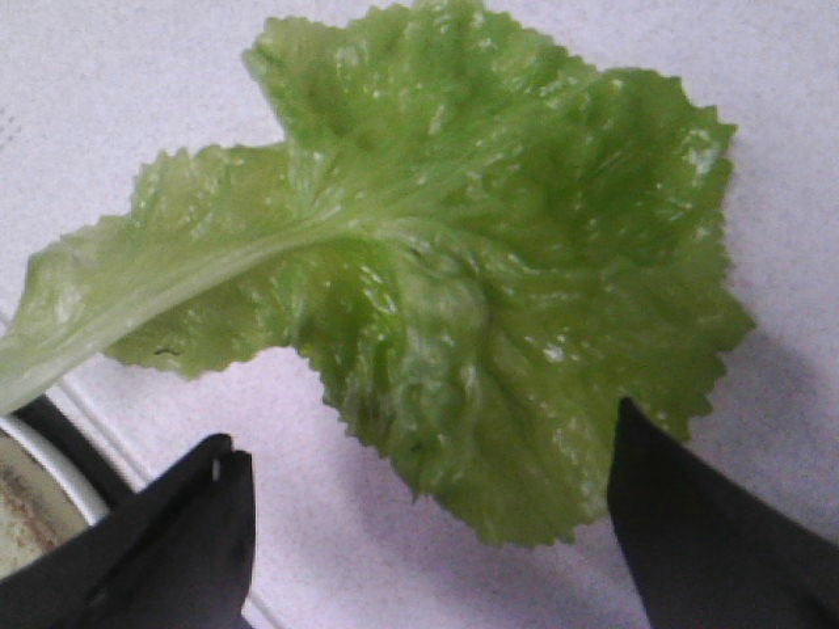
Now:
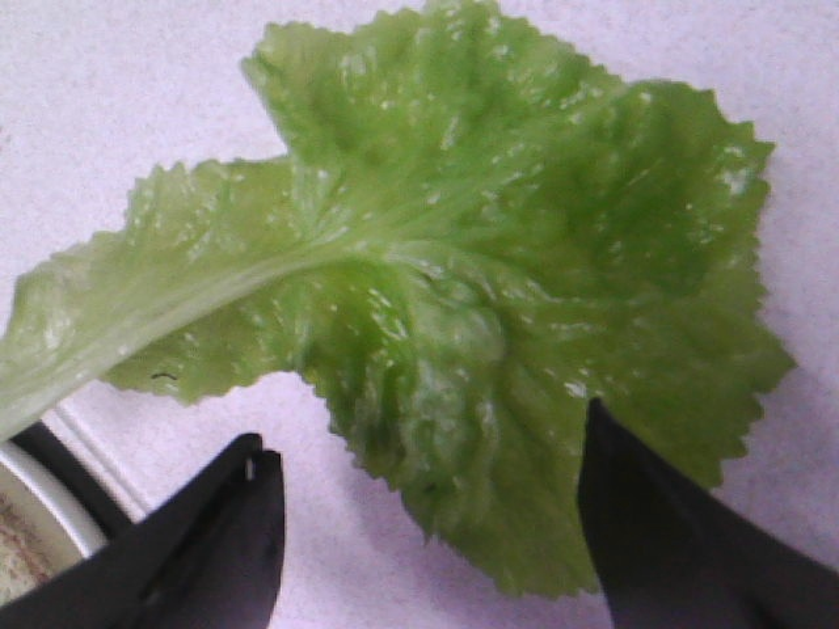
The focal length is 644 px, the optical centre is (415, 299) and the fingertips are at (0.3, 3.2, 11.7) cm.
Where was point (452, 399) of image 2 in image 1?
[438, 362]
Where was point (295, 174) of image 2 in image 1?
[293, 157]
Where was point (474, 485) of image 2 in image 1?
[458, 442]
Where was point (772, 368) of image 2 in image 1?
[734, 330]
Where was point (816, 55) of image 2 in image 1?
[775, 45]
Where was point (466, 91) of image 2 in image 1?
[452, 80]
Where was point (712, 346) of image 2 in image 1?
[679, 311]
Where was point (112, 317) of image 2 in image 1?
[119, 293]
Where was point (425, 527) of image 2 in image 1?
[412, 484]
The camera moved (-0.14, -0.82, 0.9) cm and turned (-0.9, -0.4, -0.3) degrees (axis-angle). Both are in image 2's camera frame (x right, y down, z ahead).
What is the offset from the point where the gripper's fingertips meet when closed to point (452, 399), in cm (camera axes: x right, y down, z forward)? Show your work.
Same point in image 1: (438, 362)
Lens distortion: small
Corrected for the turn = (438, 362) rotated by (0.9, 0.4, 0.3) degrees = (442, 352)
Disparity in y = 352 - 399 = -47 px
Pixels from centre = 352 - 299 = 53 px
Depth = (focal length * move down - pixels from centre * move ahead) / disparity = (644 * (-0.82) - 53 * 0.9) / (-47) = (-528.08 - 47.7) / (-47) = -575.78 / (-47) = 12.3 cm
Right of the camera = (x - centre x) * depth / focal length = (452 - 415) * 12.3 / 644 = 0.7 cm
Down from the camera = (y - centre y) * depth / focal length = (399 - 299) * 12.3 / 644 = 1.9 cm
From the fingertips = (right, down, depth) - fingertips = (0.7, 1.9, 12.3) - (0.3, 3.2, 11.7) = (0.4, -1.3, 0.6) cm
Between the fingers? maybe
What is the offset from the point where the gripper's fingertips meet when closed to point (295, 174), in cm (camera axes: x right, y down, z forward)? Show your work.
Same point in image 1: (293, 157)
Lens distortion: small
Corrected for the turn = (293, 157) rotated by (0.9, 0.4, 0.3) degrees = (298, 146)
Disparity in y = 146 - 174 = -28 px
Pixels from centre = 146 - 299 = -153 px
Depth = (focal length * move down - pixels from centre * move ahead) / disparity = (644 * (-0.82) - (-153) * 0.9) / (-28) = (-528.08 - (-137.7)) / (-28) = -390.38 / (-28) = 13.9 cm
Right of the camera = (x - centre x) * depth / focal length = (295 - 415) * 13.9 / 644 = -2.6 cm
Down from the camera = (y - centre y) * depth / focal length = (174 - 299) * 13.9 / 644 = -2.7 cm
From the fingertips = (right, down, depth) - fingertips = (-2.6, -2.7, 13.9) - (0.3, 3.2, 11.7) = (-2.9, -5.9, 2.2) cm
Between the fingers? no
